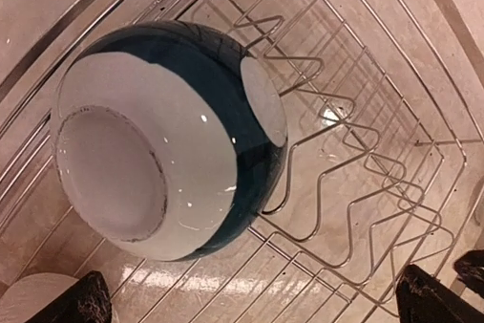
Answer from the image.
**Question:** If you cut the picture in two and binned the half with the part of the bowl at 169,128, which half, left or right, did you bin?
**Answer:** left

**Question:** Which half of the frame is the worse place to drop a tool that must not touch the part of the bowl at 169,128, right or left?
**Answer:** left

